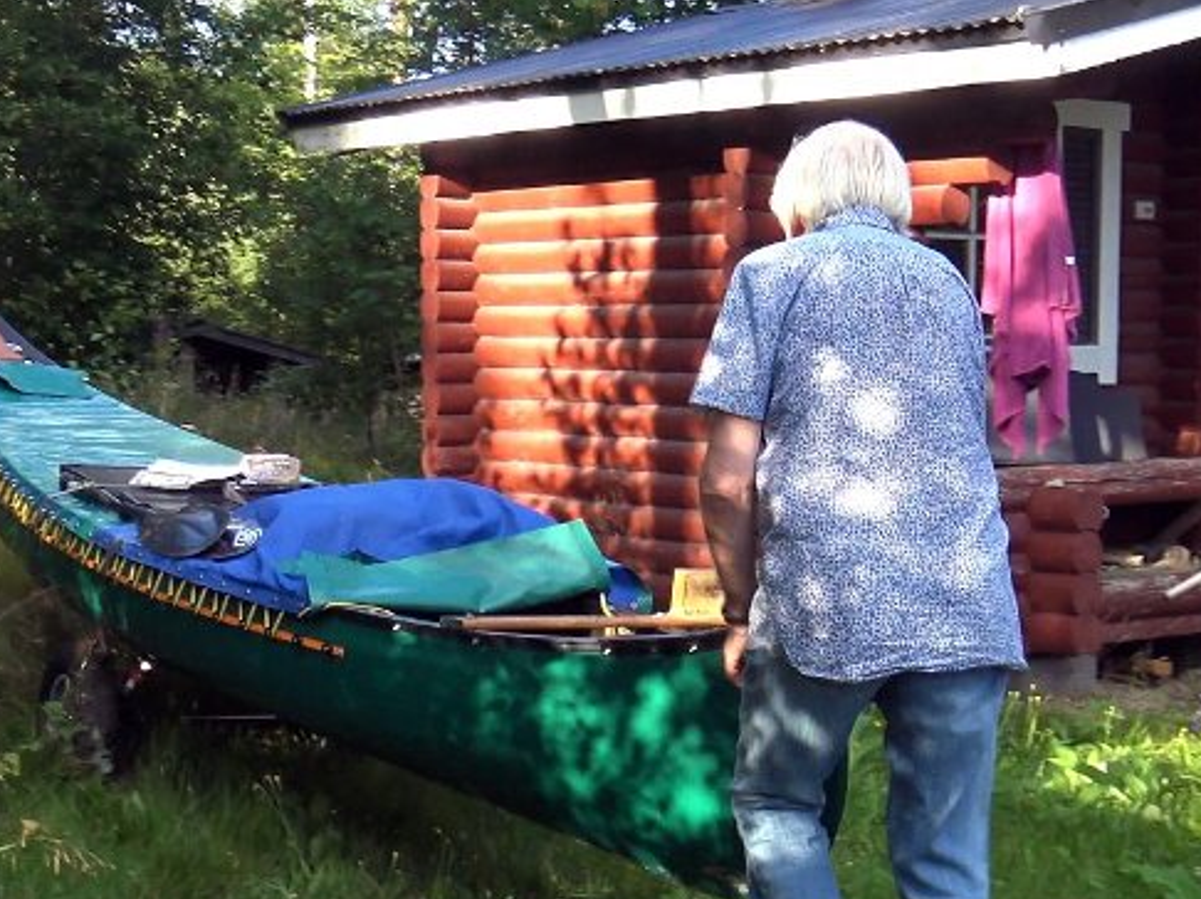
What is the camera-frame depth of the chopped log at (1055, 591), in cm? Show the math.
Edges: (1018, 592), (1103, 595)
Real size across the view ~ 35.3 cm
Size in the image = sqrt((1103 - 1018)**2 + (595 - 592)**2) = 85 px
Focal length ~ 2070 px
Distance from the camera = focal length * real size / size in the image = 2070 * 35.3 / 85 = 859.7 cm
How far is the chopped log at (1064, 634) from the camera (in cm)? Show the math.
Edges: (1024, 634), (1106, 634)
Real size across the view ~ 34.2 cm
Size in the image = 1106 - 1024 = 82 px
Distance from the camera = focal length * real size / size in the image = 2070 * 34.2 / 82 = 863.3 cm
